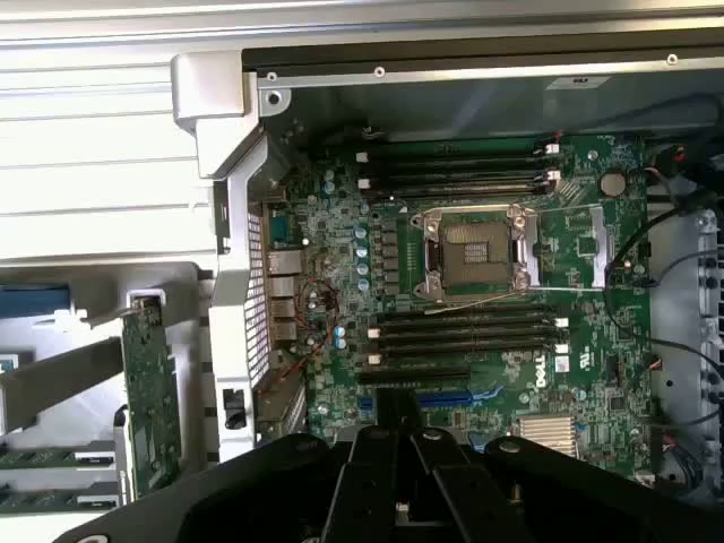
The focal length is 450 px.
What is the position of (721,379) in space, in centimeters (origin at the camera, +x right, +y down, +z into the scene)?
(28.0, 8.0, 34.3)

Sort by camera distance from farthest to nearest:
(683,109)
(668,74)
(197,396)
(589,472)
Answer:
(197,396) → (683,109) → (668,74) → (589,472)

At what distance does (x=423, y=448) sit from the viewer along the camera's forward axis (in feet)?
0.35

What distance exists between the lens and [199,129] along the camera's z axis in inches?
8.29

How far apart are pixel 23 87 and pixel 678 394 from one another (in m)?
0.60

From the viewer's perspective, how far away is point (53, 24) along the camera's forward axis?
0.36 metres

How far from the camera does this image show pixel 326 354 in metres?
0.36

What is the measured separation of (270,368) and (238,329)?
129 millimetres

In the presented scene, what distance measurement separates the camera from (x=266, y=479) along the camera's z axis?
9.0 cm

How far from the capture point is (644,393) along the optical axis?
1.193ft

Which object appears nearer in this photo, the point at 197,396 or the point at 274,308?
the point at 274,308

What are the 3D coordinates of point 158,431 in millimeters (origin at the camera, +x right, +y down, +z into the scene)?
(-153, 117, 333)

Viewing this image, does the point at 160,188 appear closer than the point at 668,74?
No

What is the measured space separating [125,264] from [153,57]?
6.84 inches

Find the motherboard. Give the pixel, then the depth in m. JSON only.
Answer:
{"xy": [588, 375], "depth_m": 0.364}

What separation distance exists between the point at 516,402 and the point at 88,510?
0.36 metres

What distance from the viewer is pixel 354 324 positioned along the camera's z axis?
1.182 ft

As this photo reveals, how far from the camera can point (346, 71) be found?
206mm
